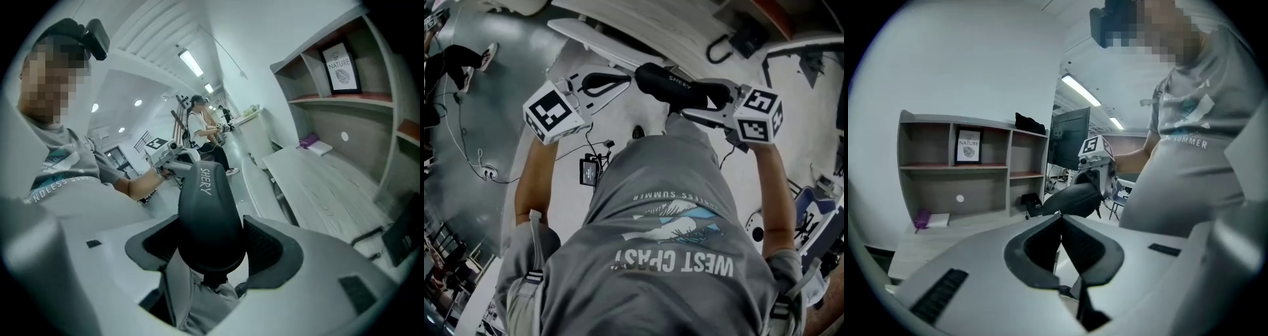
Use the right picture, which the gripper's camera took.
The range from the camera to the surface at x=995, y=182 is 61.5cm.
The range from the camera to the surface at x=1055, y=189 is 154.7cm.
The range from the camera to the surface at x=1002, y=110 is 55.3cm.
